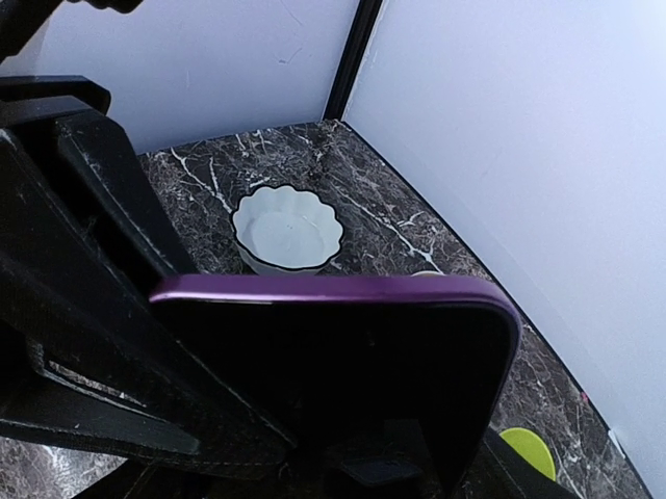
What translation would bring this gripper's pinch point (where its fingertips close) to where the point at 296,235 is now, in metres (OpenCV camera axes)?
(-0.036, -0.071, 0.369)

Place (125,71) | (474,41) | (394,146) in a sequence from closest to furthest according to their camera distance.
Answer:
(125,71)
(474,41)
(394,146)

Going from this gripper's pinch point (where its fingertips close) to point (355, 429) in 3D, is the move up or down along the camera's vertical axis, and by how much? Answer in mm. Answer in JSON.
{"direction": "up", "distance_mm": 17}

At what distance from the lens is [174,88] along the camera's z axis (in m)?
0.50

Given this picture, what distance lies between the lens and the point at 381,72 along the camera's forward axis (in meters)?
0.62

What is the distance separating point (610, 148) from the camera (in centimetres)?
34.5

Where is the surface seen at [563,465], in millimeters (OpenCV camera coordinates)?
(325, 291, 346)

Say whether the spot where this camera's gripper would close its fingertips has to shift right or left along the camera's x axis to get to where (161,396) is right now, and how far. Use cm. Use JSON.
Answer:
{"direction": "left", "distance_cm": 2.6}

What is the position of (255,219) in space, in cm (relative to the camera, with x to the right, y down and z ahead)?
(-8.8, -3.9, 45.4)

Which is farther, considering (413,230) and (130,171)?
(413,230)

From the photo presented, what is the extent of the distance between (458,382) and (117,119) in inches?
23.16

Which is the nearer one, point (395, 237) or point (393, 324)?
point (393, 324)

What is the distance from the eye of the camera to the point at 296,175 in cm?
55.7

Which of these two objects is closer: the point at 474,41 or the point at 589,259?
the point at 589,259

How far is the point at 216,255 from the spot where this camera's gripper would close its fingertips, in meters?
0.36

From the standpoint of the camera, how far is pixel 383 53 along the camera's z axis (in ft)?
1.96

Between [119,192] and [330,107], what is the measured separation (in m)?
0.73

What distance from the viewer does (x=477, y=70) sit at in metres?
0.47

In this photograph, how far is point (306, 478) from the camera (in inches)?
2.82

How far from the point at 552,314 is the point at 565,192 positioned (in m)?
0.19

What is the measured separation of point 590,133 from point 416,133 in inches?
12.10

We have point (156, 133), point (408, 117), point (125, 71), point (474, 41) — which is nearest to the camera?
point (125, 71)

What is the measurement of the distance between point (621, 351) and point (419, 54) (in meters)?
0.58

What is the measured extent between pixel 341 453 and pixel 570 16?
0.54 meters

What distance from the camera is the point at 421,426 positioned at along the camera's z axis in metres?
0.06

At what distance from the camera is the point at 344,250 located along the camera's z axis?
484mm

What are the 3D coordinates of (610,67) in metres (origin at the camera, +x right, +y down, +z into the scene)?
(0.362, -0.232, 0.307)
